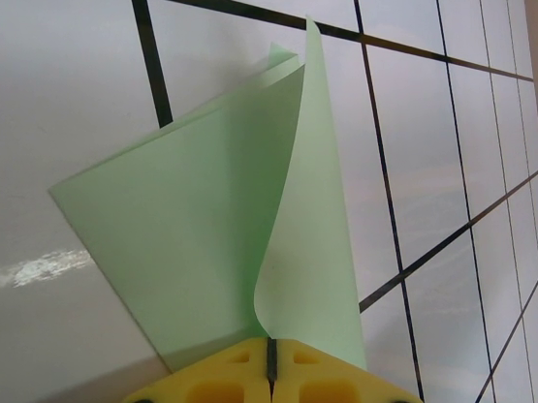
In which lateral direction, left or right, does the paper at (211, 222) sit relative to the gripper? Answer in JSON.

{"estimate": "left"}

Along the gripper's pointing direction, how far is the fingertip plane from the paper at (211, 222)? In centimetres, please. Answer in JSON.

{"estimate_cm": 1.4}

